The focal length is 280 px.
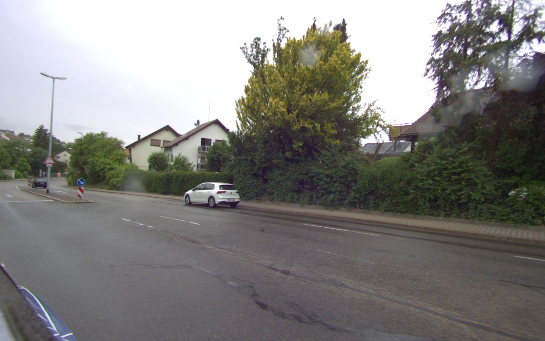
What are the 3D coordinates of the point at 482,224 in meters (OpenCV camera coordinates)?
(8.06, 2.03, 10.66)

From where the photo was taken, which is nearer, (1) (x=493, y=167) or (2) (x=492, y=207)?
(2) (x=492, y=207)

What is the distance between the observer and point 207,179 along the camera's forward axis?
947 inches

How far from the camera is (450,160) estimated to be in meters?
12.0

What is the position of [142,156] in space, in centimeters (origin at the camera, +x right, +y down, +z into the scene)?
(-2580, -267, 5819)

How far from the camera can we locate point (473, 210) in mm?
11251

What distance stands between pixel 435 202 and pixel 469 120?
12.0ft

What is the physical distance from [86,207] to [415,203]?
51.4 ft

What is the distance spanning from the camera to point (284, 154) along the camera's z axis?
19.1 m

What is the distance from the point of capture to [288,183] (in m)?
18.1

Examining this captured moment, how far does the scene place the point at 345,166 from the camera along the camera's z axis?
1522 centimetres

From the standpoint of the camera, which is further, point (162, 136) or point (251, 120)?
point (162, 136)

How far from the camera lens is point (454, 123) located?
40.8 feet

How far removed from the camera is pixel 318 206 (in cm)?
1604

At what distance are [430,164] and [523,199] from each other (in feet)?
11.5

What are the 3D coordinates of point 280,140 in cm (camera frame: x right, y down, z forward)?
(82, -186, 1849)

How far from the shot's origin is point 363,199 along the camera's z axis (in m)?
14.2

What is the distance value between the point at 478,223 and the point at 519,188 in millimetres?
1836

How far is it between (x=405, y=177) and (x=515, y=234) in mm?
4757

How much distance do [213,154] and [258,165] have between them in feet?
67.0

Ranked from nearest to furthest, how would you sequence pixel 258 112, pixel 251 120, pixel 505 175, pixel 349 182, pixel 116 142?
pixel 505 175
pixel 349 182
pixel 258 112
pixel 251 120
pixel 116 142

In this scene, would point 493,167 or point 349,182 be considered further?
point 349,182

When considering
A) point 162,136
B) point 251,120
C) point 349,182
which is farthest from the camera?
point 162,136
